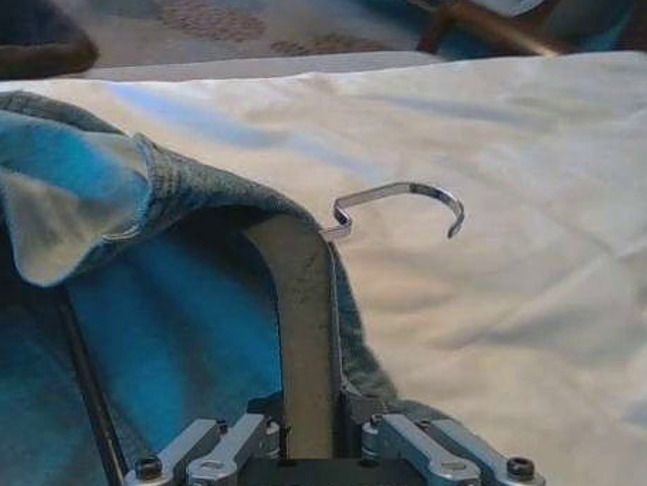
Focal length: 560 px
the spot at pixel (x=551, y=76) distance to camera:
100.2 cm
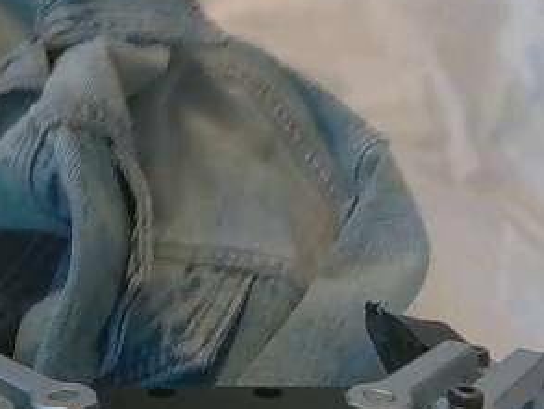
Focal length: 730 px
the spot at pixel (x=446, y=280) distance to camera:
37.9 cm
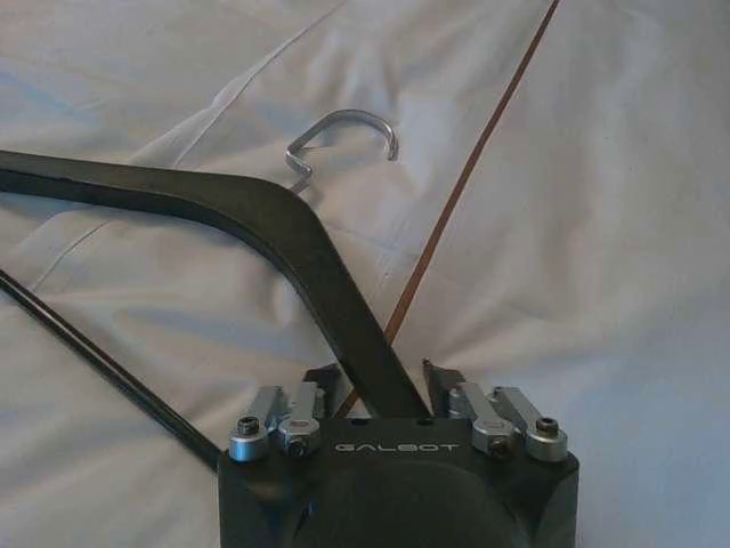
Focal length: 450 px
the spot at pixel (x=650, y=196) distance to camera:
27.7 cm
